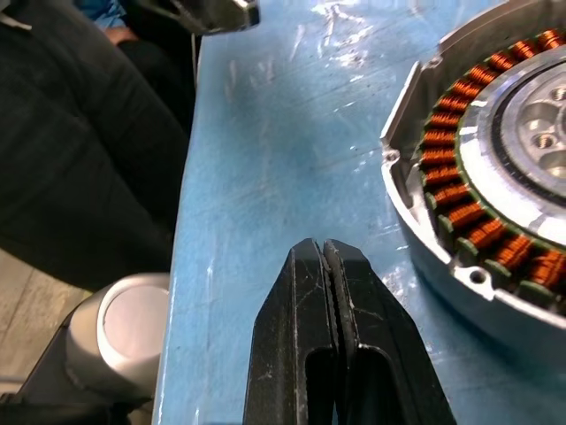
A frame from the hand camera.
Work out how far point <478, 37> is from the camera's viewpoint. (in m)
0.119 metres.
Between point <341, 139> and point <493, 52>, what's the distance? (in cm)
6.4 centimetres.
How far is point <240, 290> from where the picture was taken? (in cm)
13.2 centimetres.
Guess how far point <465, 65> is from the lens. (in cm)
12.3 centimetres.
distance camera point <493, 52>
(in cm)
11.5 centimetres.
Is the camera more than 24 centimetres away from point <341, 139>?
No.
